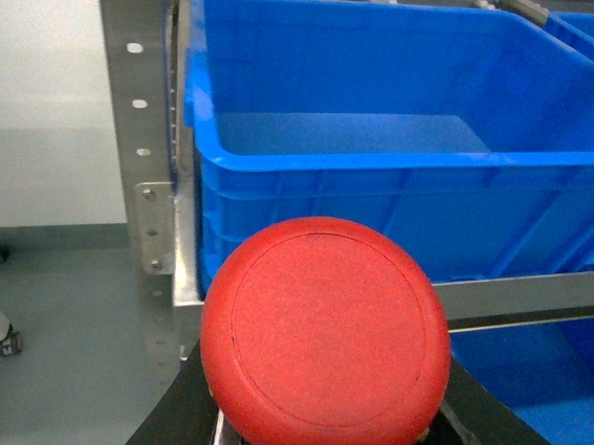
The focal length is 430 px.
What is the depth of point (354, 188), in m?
0.299
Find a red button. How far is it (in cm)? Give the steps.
Location: (324, 333)
Opposite edges: (201, 330), (447, 330)
Size in pixels = 447 - 201 = 246 px
Physical size ≈ 3.7 cm
Depth = focal length * physical size / size in pixels = 430 * 3.7 / 246 = 6.5 cm
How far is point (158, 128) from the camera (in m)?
0.408
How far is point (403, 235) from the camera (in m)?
0.349
